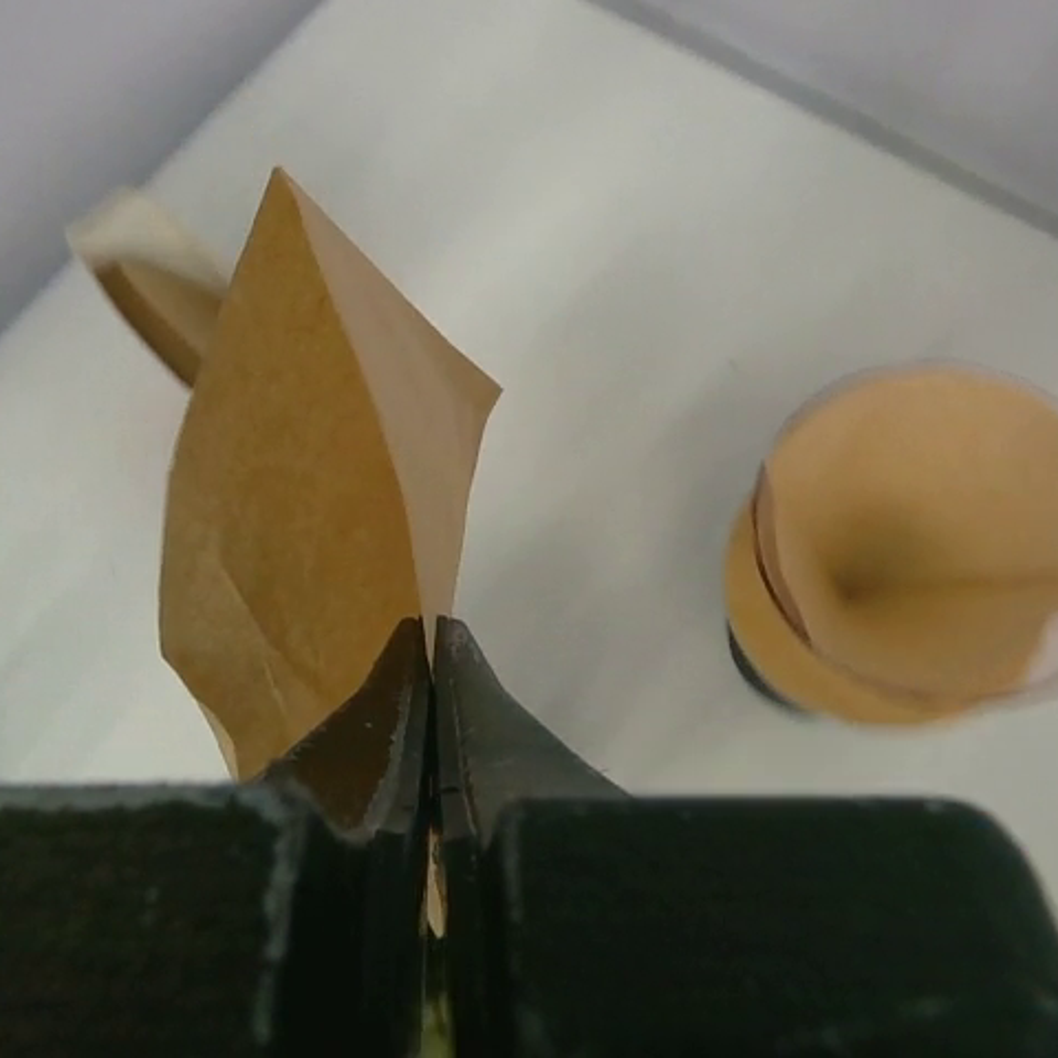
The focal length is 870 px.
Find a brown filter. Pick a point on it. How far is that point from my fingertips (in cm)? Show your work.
Where the fingertips would meet: at (432, 633), depth: about 14.9 cm
Brown filter: at (937, 516), depth: about 30.5 cm
Ahead = object depth - fingertip depth = 30.5 - 14.9 = 15.6 cm
Right of the fingertips: about 17.9 cm
Down from the fingertips: about -2.3 cm
Distance = sqrt(ahead^2 + right^2 + down^2) = sqrt(15.6^2 + 17.9^2 + (-2.3)^2) = 23.9 cm
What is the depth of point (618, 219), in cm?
57.3
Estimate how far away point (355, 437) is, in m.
0.137
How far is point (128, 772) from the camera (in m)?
0.537
